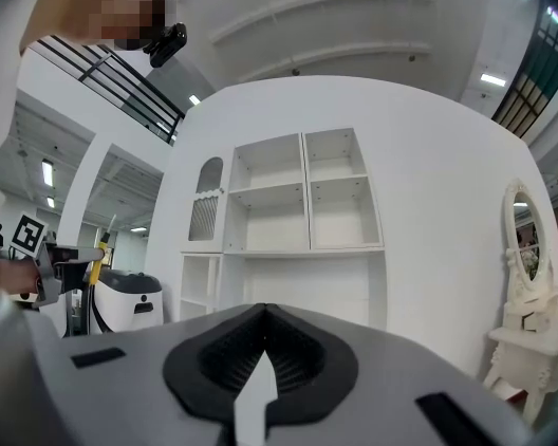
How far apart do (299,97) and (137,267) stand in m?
6.819

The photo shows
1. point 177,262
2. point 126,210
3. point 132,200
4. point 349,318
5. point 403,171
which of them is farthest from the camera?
point 126,210

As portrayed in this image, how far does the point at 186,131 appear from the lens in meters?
1.850

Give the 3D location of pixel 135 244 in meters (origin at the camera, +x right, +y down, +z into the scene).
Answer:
(-5.234, 0.769, 4.547)

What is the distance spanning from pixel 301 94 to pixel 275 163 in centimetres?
85.7

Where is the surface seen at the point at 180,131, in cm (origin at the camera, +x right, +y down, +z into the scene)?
(-145.2, -138.6, 195.2)

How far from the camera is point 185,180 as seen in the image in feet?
4.857

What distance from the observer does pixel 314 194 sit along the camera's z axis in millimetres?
820

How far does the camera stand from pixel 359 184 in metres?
0.704

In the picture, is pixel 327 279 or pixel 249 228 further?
pixel 249 228

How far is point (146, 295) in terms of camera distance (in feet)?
2.853

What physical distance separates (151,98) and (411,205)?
10.924ft

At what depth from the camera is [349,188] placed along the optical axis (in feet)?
2.453

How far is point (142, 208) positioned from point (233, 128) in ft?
10.220

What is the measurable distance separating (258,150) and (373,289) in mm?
975

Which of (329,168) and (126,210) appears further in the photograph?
(126,210)

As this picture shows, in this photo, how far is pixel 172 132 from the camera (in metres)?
2.016

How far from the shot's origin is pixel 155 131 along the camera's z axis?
1.816 m

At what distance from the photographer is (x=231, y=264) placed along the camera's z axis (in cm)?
77.3

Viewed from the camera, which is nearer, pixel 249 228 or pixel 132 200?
pixel 249 228

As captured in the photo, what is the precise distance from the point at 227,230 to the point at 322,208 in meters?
0.538

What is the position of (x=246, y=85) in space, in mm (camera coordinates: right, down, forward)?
(-392, -1814, 1696)

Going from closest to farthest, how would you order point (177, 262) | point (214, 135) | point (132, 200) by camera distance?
point (177, 262)
point (214, 135)
point (132, 200)
